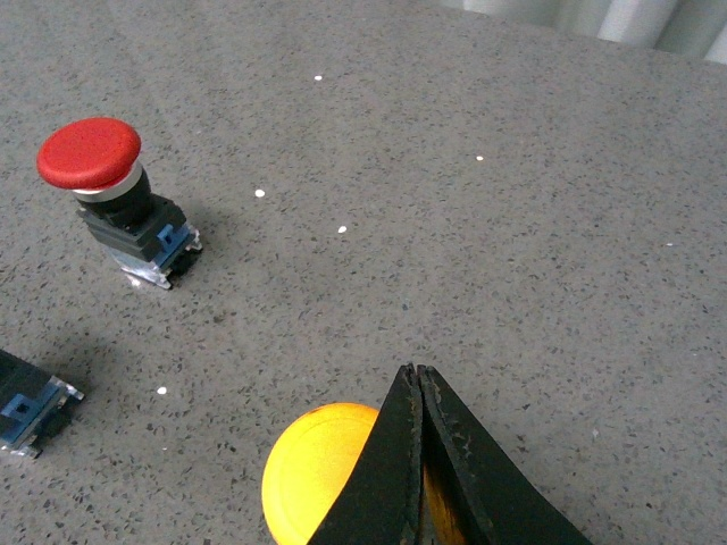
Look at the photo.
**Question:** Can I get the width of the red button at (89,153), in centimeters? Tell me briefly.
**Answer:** The red button at (89,153) measures 3.7cm across.

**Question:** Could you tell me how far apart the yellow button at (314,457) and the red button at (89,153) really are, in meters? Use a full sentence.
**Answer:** distance from the yellow button at (314,457) to the red button at (89,153) is roughly 0.144m

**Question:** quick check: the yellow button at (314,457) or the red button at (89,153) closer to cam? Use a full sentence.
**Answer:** In the comparison between the yellow button at (314,457) and the red button at (89,153), the closer to the camera is the yellow button.

